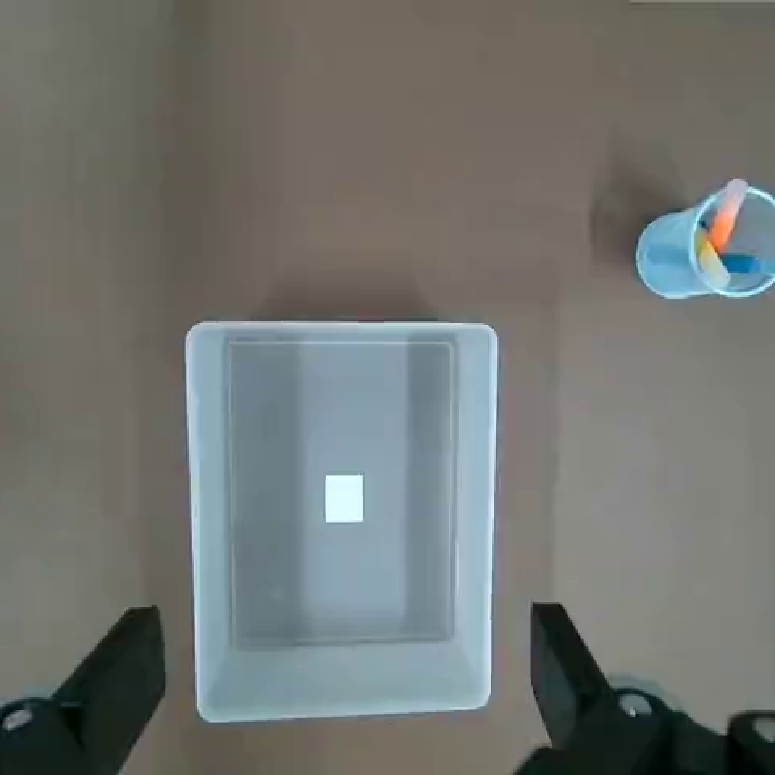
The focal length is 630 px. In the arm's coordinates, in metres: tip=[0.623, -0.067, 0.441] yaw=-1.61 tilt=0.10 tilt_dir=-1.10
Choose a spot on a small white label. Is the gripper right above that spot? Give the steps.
Small white label: pixel (343, 488)
Spot straight below the gripper: (339, 418)
Offset right in the picture ~ 0.003 m
Offset up in the picture ~ -0.068 m
Picture right, in the arm's axes = (cos(yaw), sin(yaw)) = (cos(-1.61), sin(-1.61)) = (-0.039, -0.999)
Picture up, in the arm's axes = (-sin(yaw), cos(yaw)) = (0.999, -0.039)
Move = offset right * picture right + offset up * picture up = 0.003 * (-0.039, -0.999) + (-0.068) * (0.999, -0.039) = (-0.068, 0.000) m
Target = tip + move = (0.623, -0.067) + (-0.068, 0.000) = (0.555, -0.067) m
Length of the move = sqrt((-0.068)**2 + 0.000**2) = 0.068 m
Lined up (within 0.02 m)? 0.068 >= 0.02, so no
